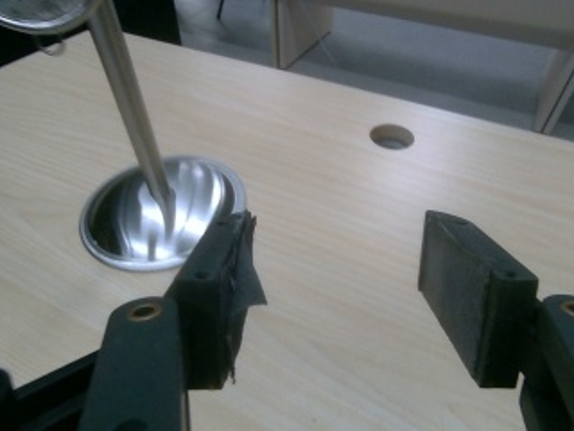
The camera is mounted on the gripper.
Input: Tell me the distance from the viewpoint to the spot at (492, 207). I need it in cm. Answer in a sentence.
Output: Relative to the camera, the spot at (492, 207) sits at a depth of 37.2 cm.
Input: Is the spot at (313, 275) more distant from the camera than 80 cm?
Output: no
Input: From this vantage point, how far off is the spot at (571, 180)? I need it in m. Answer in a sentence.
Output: Seen from the camera, the spot at (571, 180) lies at a depth of 0.396 m.
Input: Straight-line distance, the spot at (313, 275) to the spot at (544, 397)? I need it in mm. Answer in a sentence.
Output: The distance separating the spot at (313, 275) and the spot at (544, 397) is roughly 248 mm.
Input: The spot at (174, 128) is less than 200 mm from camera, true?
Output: no
